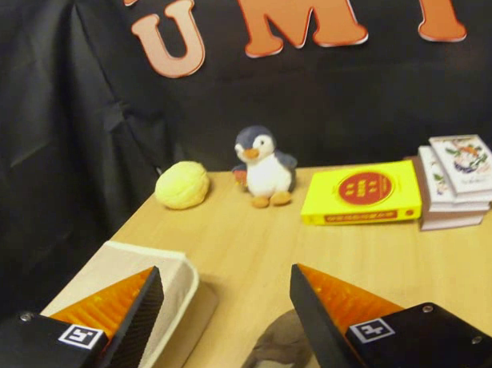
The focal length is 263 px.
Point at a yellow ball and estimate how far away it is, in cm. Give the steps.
Location: (183, 185)
Edge pixels: (156, 199), (208, 173)
Apparent span = √((208 − 156)² + (199 − 173)²) = 58 px
Physical span ≈ 18.2 cm
Distance = focal length × physical span ÷ apparent span = 263 × 18.2 ÷ 58 = 82.5 cm
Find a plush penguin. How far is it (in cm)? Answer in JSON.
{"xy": [265, 167], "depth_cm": 67.7}
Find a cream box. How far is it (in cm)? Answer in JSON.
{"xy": [170, 297], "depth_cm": 31.0}
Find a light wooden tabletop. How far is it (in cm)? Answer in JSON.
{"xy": [422, 273], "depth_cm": 33.2}
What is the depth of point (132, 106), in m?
1.189
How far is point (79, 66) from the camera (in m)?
1.030
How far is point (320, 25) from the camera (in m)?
0.608
